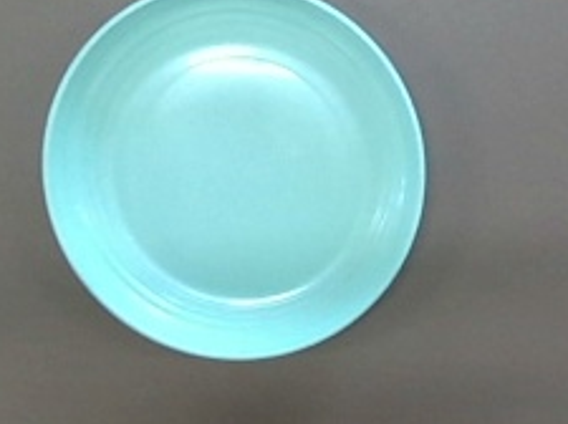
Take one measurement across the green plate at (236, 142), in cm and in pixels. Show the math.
Real span ≈ 19.6 cm
Opposite edges: (44, 169), (422, 169)
Span in the image = 422 - 44 = 378 px
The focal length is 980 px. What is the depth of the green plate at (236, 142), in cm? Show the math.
Depth = focal length · real span / span in the image = 980 · 19.6 / 378 = 50.8 cm
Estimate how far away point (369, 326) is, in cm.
54.7
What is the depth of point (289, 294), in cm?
53.5
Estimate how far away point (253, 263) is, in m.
0.534
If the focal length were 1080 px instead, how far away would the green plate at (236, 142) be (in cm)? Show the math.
Depth = focal length · real span / span in the image = 1080 · 19.6 / 378 = 56.0 cm
